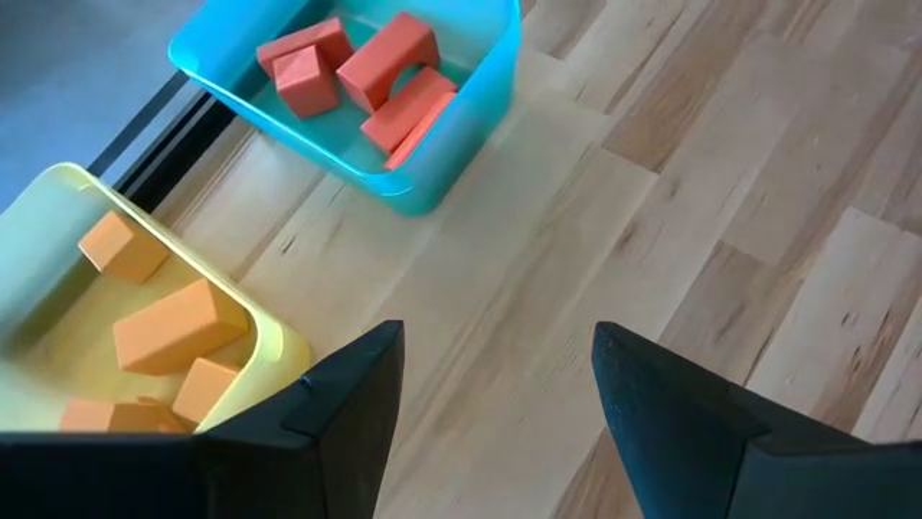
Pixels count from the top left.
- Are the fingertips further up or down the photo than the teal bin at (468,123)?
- down
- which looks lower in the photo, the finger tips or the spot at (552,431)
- the spot at (552,431)
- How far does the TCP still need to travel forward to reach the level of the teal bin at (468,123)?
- approximately 16.8 centimeters
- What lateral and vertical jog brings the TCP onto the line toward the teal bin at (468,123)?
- 0.8 centimeters to the left / 4.1 centimeters up
